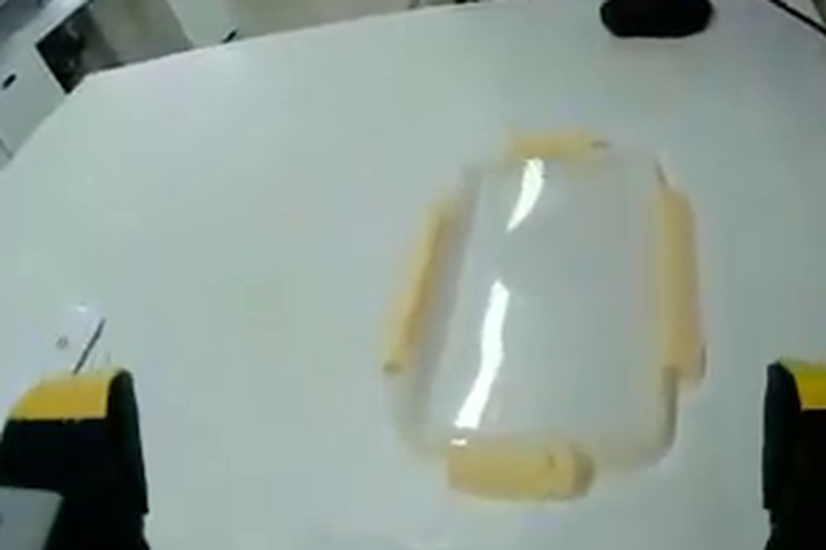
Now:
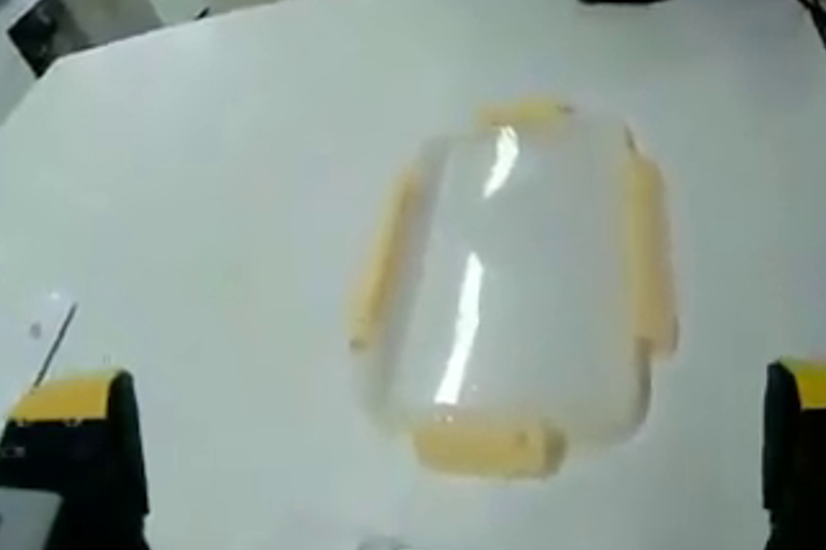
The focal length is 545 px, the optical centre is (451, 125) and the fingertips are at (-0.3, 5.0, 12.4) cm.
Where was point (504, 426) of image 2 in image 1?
[533, 450]
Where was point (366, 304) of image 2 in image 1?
[401, 329]
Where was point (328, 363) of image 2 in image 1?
[357, 385]
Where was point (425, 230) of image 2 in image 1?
[460, 257]
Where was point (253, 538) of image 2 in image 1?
out of view
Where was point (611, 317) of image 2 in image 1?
[640, 346]
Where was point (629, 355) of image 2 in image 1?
[657, 384]
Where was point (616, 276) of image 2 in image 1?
[644, 306]
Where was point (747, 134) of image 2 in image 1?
[776, 171]
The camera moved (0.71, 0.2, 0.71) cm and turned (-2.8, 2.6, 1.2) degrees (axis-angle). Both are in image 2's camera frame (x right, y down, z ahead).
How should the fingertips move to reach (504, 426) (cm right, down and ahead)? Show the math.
Same point in image 1: (533, 450)
Lens distortion: too large to triangulate
Estimated depth ~ 21.9 cm
Right of the camera ~ 2.4 cm
Down from the camera ~ 13.7 cm
From the fingertips = (right, down, depth) - fingertips = (2.4, 13.7, 21.9) - (-0.3, 5.0, 12.4) = (2.7, 8.7, 9.5) cm
If I closed now, would that point be between the fingertips? no
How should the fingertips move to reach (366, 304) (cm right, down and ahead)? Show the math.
Same point in image 1: (401, 329)
Lens distortion: too large to triangulate
Estimated depth ~ 28.1 cm
Right of the camera ~ -4.6 cm
Down from the camera ~ 9.7 cm
From the fingertips = (right, down, depth) - fingertips = (-4.6, 9.7, 28.1) - (-0.3, 5.0, 12.4) = (-4.3, 4.7, 15.7) cm
If I closed now, would that point be between the fingertips? no
